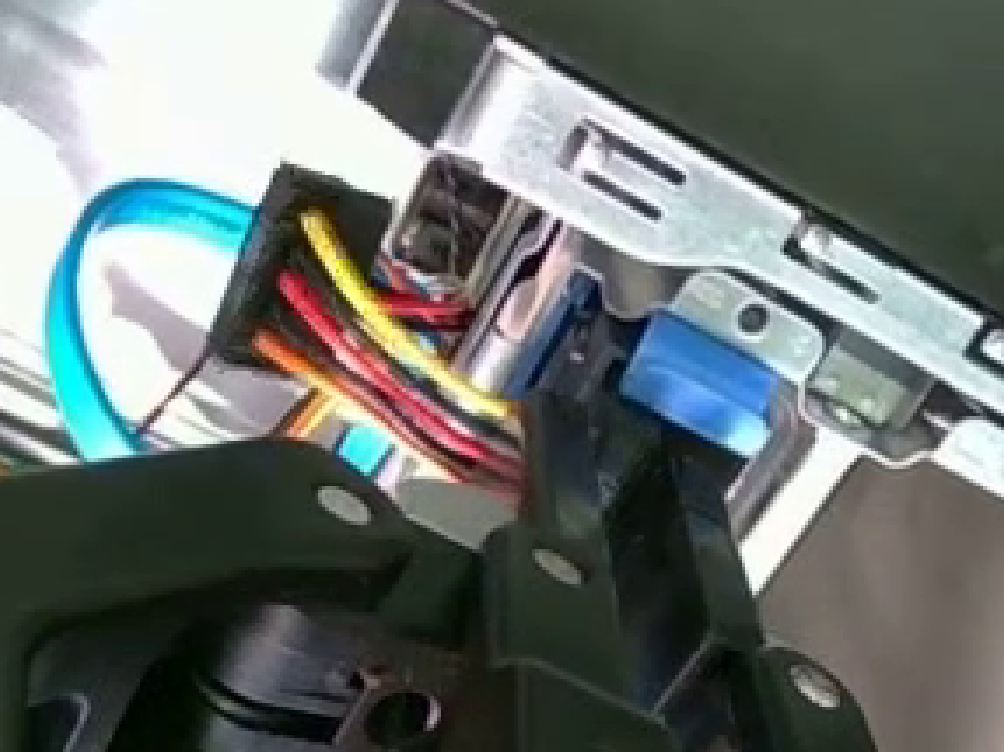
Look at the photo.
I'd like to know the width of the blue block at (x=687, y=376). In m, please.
0.010m wide.
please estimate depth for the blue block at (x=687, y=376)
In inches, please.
I'd estimate 6.0in.
